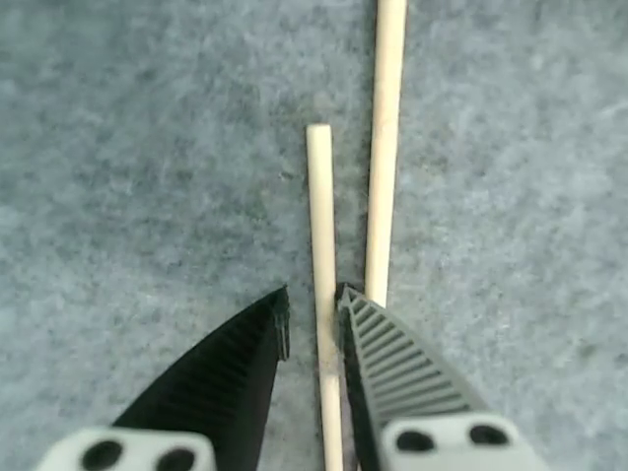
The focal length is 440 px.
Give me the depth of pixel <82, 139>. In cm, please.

11 centimeters

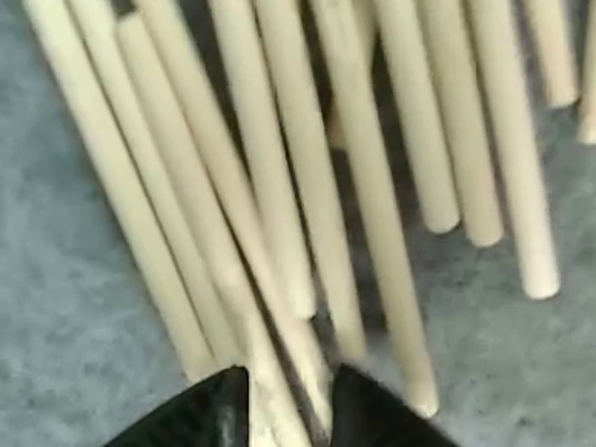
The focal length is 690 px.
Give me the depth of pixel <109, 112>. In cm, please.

11 centimeters

